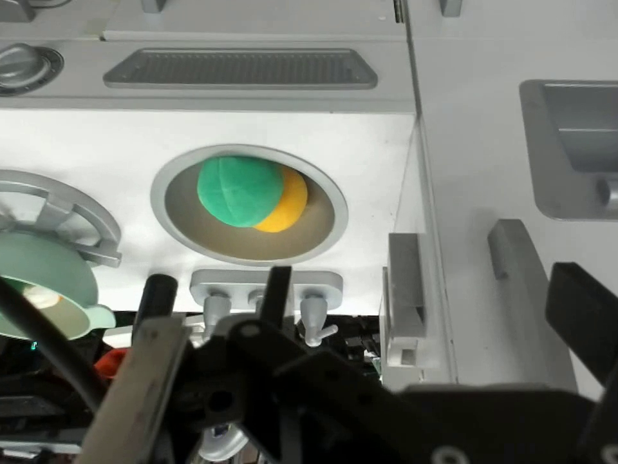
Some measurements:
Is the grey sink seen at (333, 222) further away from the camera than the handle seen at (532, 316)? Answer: Yes.
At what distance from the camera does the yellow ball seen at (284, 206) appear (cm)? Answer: I'd estimate 40.5 cm.
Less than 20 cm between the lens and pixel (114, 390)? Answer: Yes.
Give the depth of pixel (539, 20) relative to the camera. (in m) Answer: It's 0.367 m away.
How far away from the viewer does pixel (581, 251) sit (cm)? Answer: That's 24.2 cm.
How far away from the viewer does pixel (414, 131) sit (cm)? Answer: It's roughly 31.7 cm from the lens.
